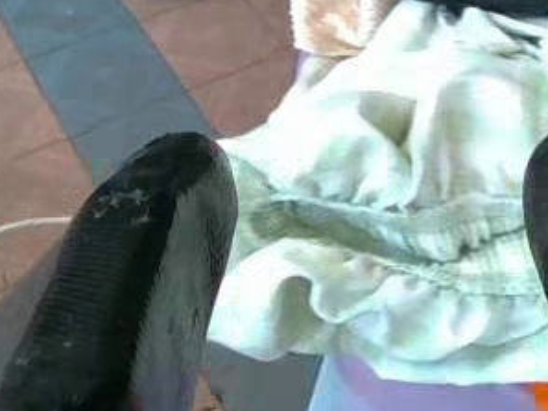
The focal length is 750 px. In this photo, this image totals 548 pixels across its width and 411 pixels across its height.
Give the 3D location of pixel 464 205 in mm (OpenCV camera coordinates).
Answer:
(58, 0, 224)

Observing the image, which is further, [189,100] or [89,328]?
[189,100]

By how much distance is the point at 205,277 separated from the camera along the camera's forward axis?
9.5 centimetres

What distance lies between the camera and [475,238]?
0.232m

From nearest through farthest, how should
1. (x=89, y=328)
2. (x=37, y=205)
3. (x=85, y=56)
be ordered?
(x=89, y=328) → (x=37, y=205) → (x=85, y=56)

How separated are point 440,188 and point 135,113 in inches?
37.36

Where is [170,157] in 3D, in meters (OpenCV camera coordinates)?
(-0.012, -0.006, 0.089)

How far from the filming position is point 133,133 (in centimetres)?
110.6

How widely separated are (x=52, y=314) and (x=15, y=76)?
1183mm

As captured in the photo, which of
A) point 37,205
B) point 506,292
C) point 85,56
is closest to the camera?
point 506,292

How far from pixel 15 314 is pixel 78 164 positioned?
1.042 meters

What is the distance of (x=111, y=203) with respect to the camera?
77 millimetres

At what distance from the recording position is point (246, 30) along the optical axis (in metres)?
1.227

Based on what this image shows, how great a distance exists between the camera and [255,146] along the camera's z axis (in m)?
0.226

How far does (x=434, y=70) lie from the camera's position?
0.781 feet

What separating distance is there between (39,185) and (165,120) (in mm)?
196

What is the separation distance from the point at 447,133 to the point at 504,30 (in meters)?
0.059

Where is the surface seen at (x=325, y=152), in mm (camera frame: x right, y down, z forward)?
(15, -16, 219)

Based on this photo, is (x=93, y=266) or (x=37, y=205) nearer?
(x=93, y=266)

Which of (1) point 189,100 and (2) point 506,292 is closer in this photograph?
(2) point 506,292

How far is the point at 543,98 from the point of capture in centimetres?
22.5

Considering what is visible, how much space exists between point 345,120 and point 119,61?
1023mm

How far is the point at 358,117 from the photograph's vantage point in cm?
21.7
